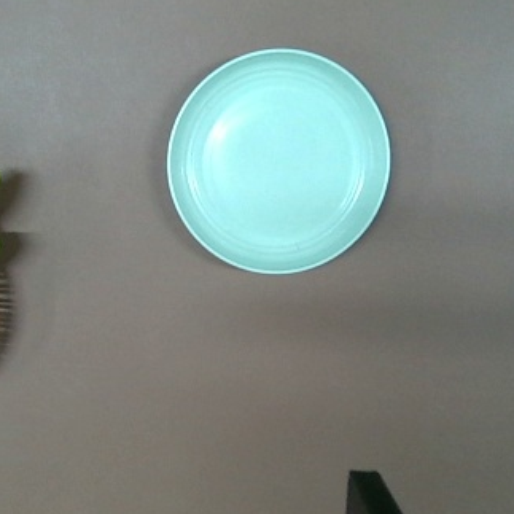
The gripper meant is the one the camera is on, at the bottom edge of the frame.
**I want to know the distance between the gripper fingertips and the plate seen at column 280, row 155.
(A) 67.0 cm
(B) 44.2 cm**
(B) 44.2 cm

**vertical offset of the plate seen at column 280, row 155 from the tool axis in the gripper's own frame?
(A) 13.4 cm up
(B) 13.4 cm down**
(A) 13.4 cm up

